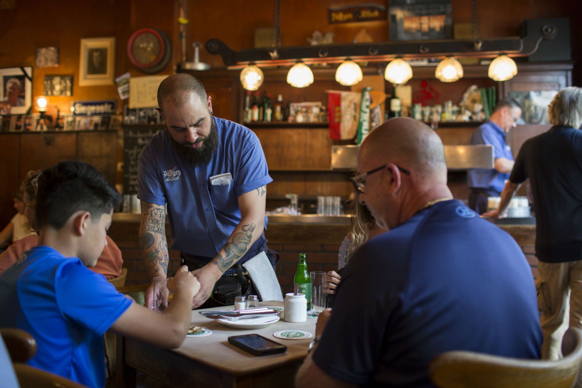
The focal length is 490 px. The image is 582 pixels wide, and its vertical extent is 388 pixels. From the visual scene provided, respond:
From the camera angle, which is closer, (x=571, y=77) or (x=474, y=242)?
(x=474, y=242)

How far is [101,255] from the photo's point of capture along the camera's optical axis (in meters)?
2.77

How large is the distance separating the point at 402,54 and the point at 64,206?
4.29m

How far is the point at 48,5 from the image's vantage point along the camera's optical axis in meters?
7.28

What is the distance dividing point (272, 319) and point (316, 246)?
8.49 ft

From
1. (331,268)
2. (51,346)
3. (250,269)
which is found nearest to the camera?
(51,346)

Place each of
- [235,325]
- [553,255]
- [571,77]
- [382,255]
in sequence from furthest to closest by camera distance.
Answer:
[571,77] → [553,255] → [235,325] → [382,255]

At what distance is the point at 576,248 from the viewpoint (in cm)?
293

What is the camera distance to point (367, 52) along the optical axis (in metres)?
4.98

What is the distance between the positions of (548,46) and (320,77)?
2.87m

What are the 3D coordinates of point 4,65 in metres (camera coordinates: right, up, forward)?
(-4.37, 1.95, 7.42)

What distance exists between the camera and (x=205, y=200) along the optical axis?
91.1 inches

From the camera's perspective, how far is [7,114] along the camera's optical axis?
7348mm

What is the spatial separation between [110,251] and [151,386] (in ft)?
2.66

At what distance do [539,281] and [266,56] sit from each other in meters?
3.34

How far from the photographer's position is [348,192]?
6578mm

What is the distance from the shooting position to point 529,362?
852 millimetres

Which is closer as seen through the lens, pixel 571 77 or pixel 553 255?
pixel 553 255

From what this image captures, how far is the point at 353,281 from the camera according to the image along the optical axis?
0.98m

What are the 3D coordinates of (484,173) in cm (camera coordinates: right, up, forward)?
(222, 24, 559)

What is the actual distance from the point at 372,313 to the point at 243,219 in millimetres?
1311

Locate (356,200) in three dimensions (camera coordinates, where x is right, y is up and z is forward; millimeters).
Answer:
(332, -33, 2451)

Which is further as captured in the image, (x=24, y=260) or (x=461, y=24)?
(x=461, y=24)
